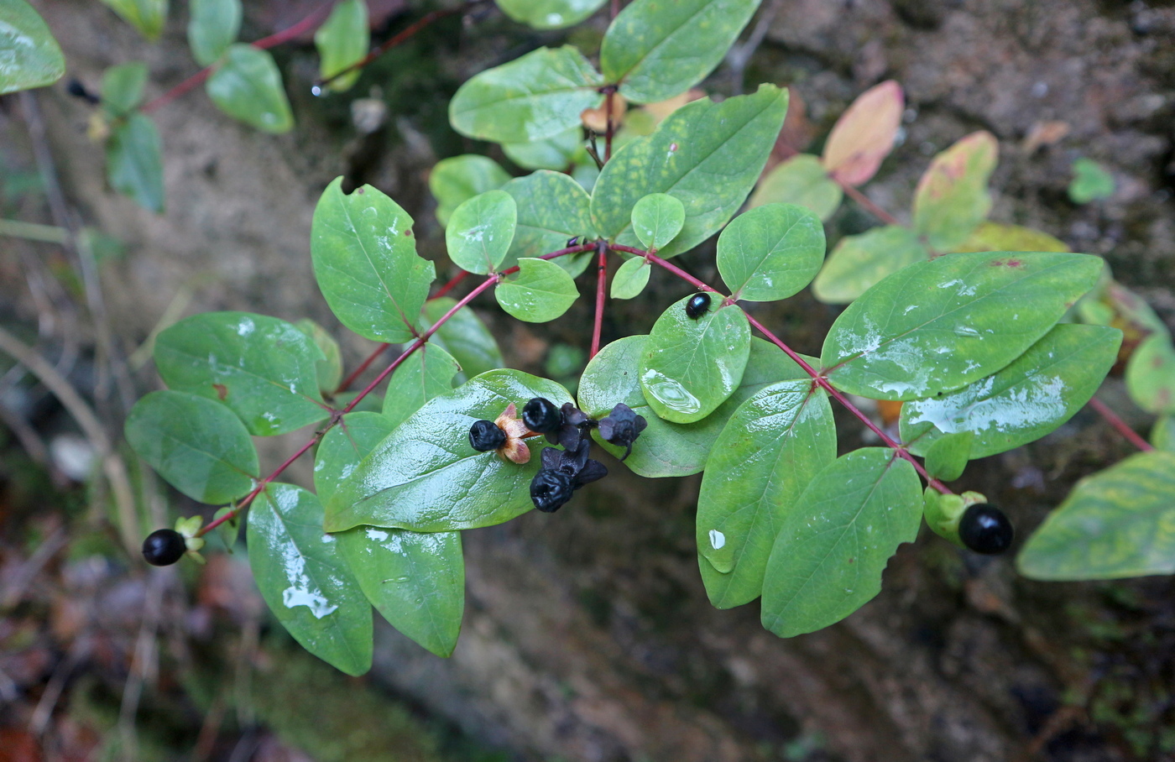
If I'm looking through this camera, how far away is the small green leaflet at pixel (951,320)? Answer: The small green leaflet at pixel (951,320) sits about 5.1 inches away.
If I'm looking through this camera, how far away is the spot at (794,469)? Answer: The spot at (794,469) sits about 5.2 inches away.
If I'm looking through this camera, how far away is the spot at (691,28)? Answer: The spot at (691,28) sits about 6.2 inches away.
